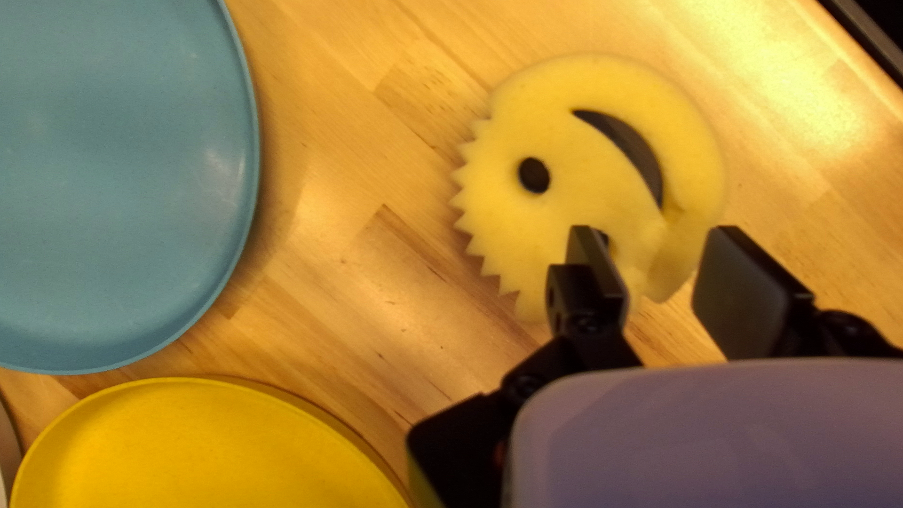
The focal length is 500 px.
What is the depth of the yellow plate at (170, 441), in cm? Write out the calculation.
Physical size: about 17.8 cm
Edges: (34, 442), (362, 442)
Size in pixels = 362 - 34 = 328 px
Depth = focal length * physical size / size in pixels = 500 * 17.8 / 328 = 27.1 cm
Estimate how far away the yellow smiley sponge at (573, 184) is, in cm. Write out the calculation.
Physical size: about 10.7 cm
Edges: (454, 205), (722, 160)
Size in pixels = sqrt((722 - 454)^2 + (205 - 160)^2) = 272 px
Depth = focal length * physical size / size in pixels = 500 * 10.7 / 272 = 19.7 cm
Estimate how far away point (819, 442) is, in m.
0.066
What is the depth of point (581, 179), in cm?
20.0
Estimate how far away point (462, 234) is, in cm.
24.1
